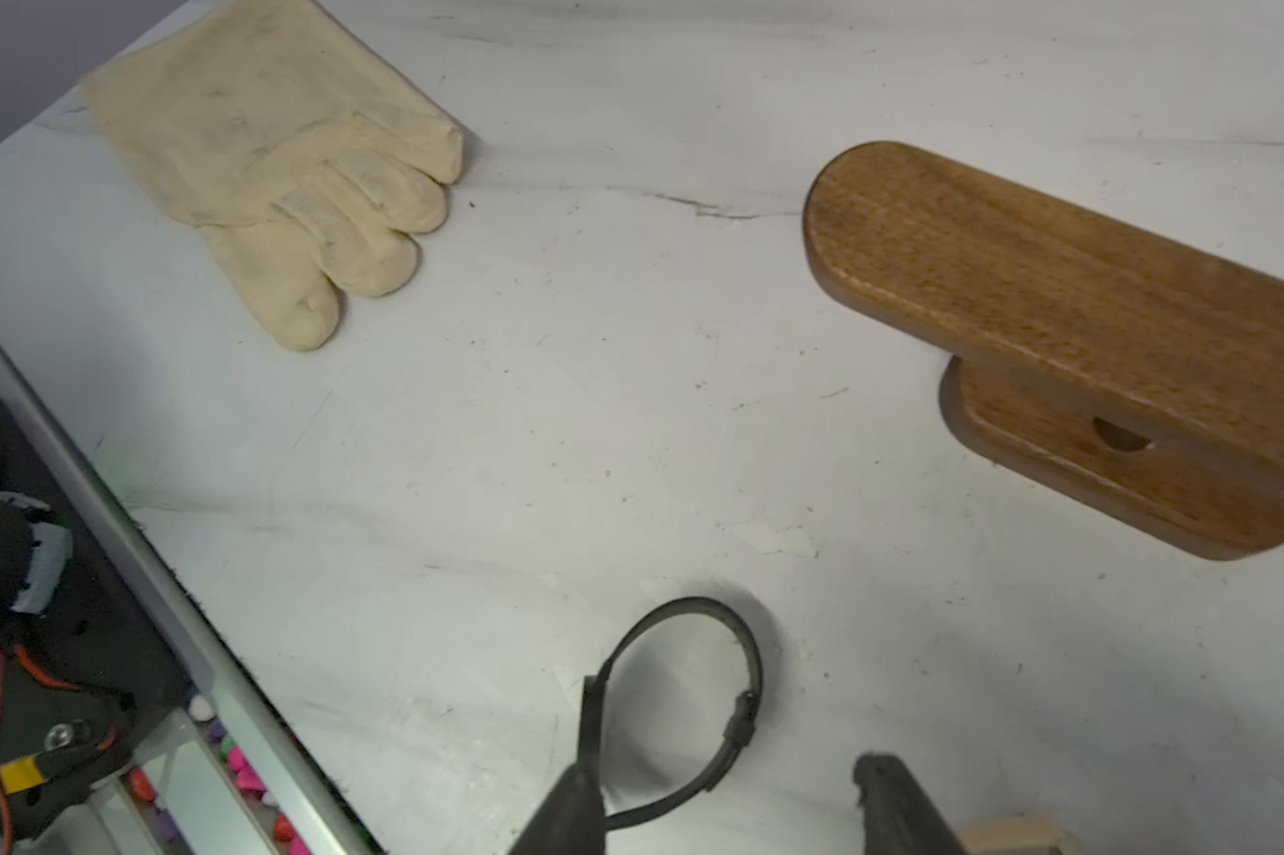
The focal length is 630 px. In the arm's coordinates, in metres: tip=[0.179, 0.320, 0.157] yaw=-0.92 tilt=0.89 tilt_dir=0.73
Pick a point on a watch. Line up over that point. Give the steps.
Watch: pixel (740, 723)
Going straight down, the gripper lands at: (769, 762)
Error right in the image: about -0.009 m
Error up in the image: about 0.011 m
Image right, in the arm's axes = (cos(yaw), sin(yaw)) = (cos(-0.92), sin(-0.92)) = (0.606, -0.796)
Image up, in the arm's axes = (-sin(yaw), cos(yaw)) = (0.796, 0.606)
Move = error right * image right + error up * image up = -0.009 * (0.606, -0.796) + 0.011 * (0.796, 0.606) = (0.003, 0.014) m
Goal = tip + move = (0.179, 0.320) + (0.003, 0.014) = (0.182, 0.334) m
Distance to move = sqrt(0.003^2 + 0.014^2) = 0.014 m
Already lined up (within 0.02 m)? 0.014 < 0.02, so yes
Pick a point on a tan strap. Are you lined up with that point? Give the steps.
Tan strap: pixel (1013, 828)
Going straight down, the gripper lands at: (769, 762)
Error right in the image: about 0.075 m
Error up in the image: about -0.016 m
Image right, in the arm's axes = (cos(yaw), sin(yaw)) = (cos(-0.92), sin(-0.92)) = (0.606, -0.796)
Image up, in the arm's axes = (-sin(yaw), cos(yaw)) = (0.796, 0.606)
Move = error right * image right + error up * image up = 0.075 * (0.606, -0.796) + (-0.016) * (0.796, 0.606) = (0.033, -0.069) m
Goal = tip + move = (0.179, 0.320) + (0.033, -0.069) = (0.212, 0.251) m
Distance to move = sqrt(0.033^2 + (-0.069)^2) = 0.076 m
Lined up (within 0.02 m)? 0.076 >= 0.02, so no
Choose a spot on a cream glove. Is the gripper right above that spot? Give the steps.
Cream glove: pixel (278, 158)
Going straight down, the gripper lands at: (769, 762)
Error right in the image: about -0.253 m
Error up in the image: about 0.262 m
Image right, in the arm's axes = (cos(yaw), sin(yaw)) = (cos(-0.92), sin(-0.92)) = (0.606, -0.796)
Image up, in the arm's axes = (-sin(yaw), cos(yaw)) = (0.796, 0.606)
Move = error right * image right + error up * image up = -0.253 * (0.606, -0.796) + 0.262 * (0.796, 0.606) = (0.055, 0.360) m
Goal = tip + move = (0.179, 0.320) + (0.055, 0.360) = (0.234, 0.680) m
Distance to move = sqrt(0.055^2 + 0.360^2) = 0.364 m
Lined up (within 0.02 m)? 0.364 >= 0.02, so no
